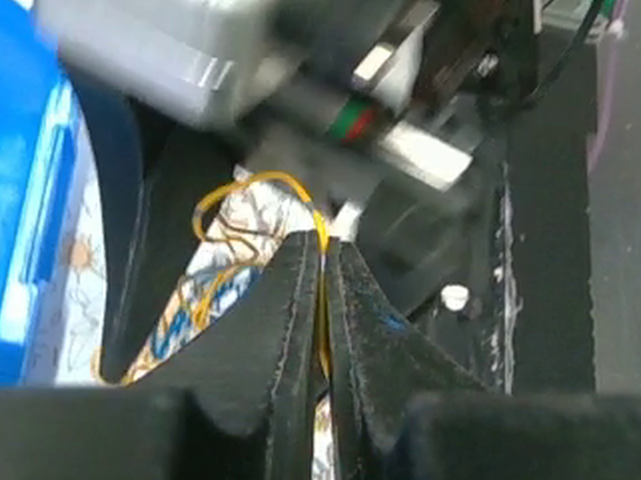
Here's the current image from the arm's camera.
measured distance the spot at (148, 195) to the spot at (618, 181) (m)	0.37
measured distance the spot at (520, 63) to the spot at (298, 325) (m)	0.42
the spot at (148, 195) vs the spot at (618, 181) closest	spot at (148, 195)
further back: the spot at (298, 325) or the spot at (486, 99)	spot at (486, 99)
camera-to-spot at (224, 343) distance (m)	0.09
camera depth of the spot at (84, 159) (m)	0.42
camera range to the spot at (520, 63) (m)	0.48
